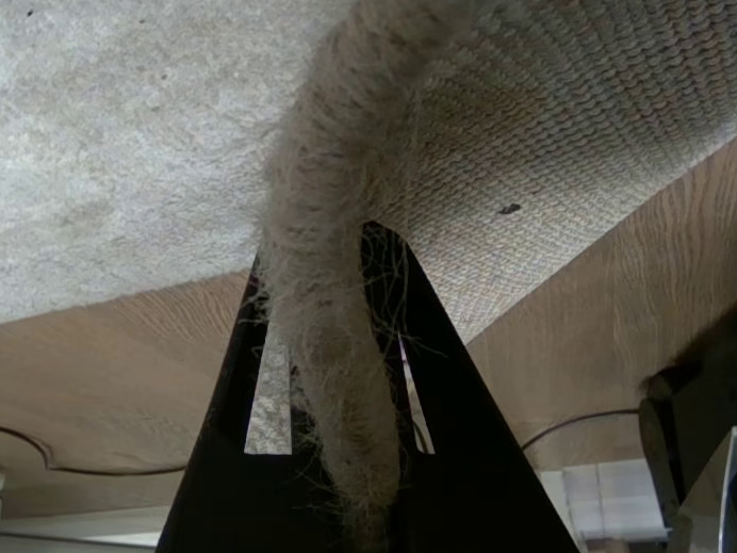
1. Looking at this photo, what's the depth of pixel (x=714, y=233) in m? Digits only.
0.506
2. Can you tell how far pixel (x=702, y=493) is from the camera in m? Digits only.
0.653
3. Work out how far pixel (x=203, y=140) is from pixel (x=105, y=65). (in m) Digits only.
0.065
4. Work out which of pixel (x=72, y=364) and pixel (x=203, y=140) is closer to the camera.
pixel (x=203, y=140)
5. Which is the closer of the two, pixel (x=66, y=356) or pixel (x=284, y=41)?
pixel (x=284, y=41)
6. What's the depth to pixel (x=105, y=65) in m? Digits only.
0.281
